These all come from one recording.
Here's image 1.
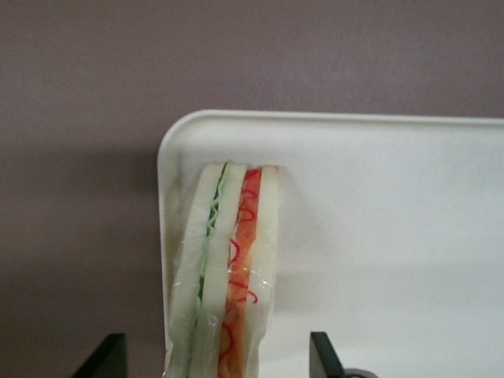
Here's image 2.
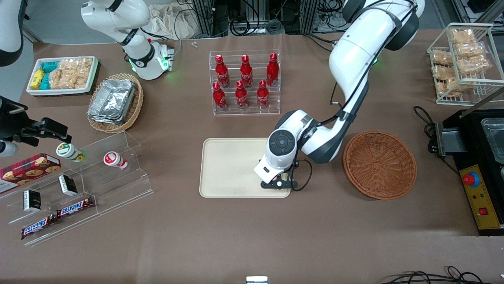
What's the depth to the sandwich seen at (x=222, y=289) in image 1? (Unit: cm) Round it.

18

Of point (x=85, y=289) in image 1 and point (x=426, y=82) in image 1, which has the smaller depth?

point (x=426, y=82) in image 1

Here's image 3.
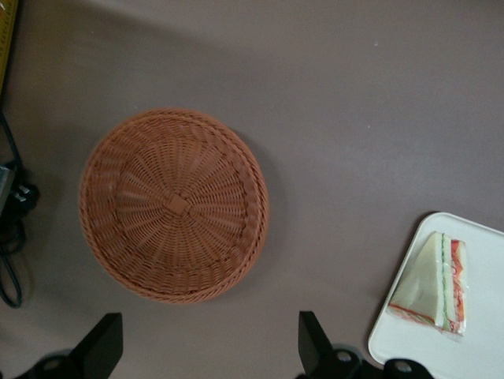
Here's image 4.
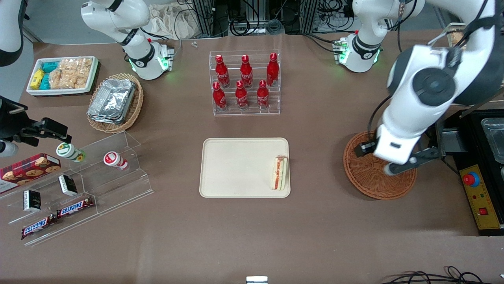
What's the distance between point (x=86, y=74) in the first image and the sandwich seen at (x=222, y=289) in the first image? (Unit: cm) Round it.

16

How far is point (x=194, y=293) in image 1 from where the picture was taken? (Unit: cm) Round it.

18

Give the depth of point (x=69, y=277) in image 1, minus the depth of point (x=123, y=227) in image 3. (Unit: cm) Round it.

-25

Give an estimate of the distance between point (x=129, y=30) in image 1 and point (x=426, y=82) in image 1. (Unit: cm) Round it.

19

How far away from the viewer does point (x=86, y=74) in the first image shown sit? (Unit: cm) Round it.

23

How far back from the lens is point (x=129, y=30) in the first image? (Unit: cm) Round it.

23

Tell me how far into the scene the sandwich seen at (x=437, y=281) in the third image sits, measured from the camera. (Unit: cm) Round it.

42

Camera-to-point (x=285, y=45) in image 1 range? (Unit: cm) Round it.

23

